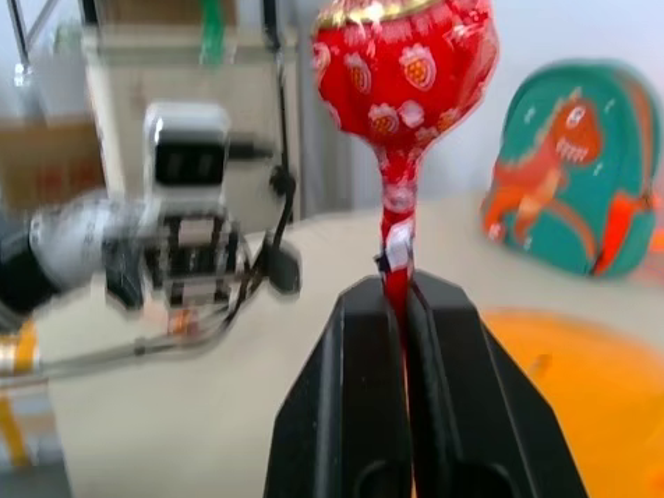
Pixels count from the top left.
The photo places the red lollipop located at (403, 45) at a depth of 9.2 cm.
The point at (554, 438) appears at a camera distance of 6.0 cm.
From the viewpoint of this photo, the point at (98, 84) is 106.2 cm away.
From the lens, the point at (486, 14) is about 9.5 cm away.
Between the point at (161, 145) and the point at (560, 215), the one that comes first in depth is the point at (161, 145).
